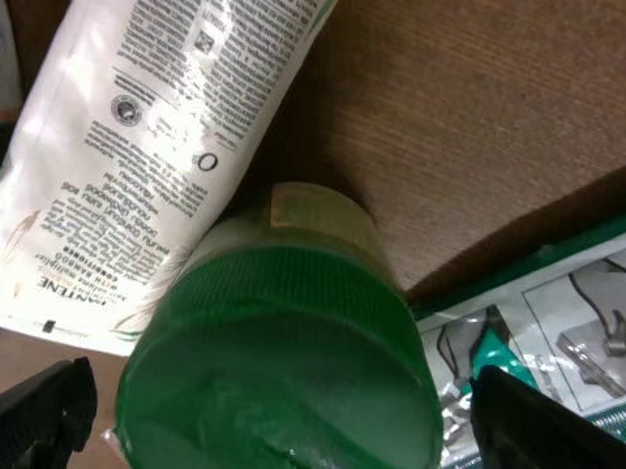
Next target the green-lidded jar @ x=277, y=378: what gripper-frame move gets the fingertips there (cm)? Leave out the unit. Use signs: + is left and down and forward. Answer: (-0.1, -1.6, -1.4)
